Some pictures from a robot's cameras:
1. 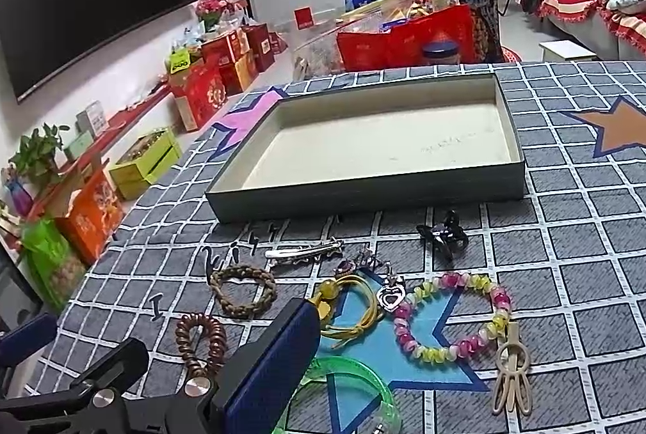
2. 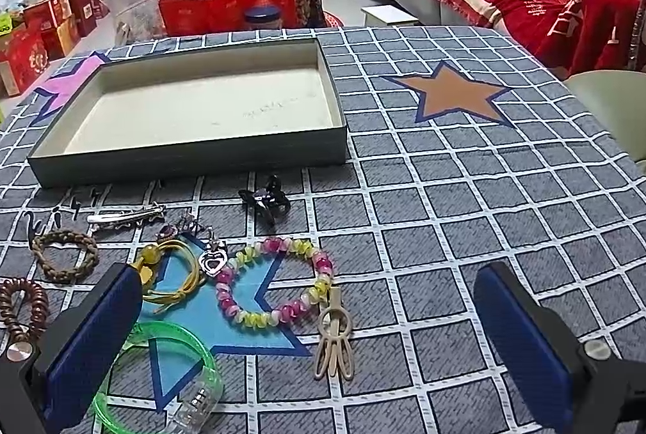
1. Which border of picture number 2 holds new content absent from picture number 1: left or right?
Right.
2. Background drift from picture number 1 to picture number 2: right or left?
Left.
